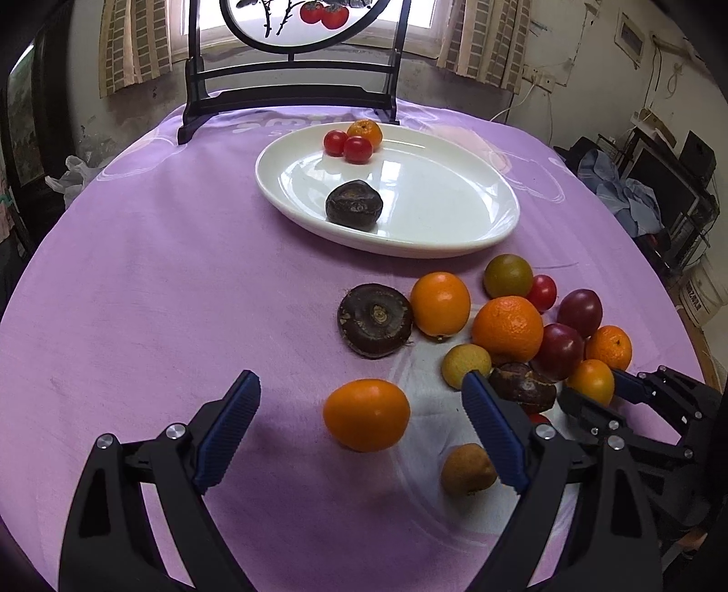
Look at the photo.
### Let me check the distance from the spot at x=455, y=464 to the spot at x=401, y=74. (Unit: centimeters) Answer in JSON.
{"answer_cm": 116.1}

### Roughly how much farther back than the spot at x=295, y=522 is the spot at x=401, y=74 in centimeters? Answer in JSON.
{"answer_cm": 69.8}

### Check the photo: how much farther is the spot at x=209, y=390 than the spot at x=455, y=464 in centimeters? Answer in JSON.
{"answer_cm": 2.2}

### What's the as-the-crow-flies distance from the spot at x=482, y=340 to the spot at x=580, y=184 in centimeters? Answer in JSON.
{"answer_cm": 52.5}

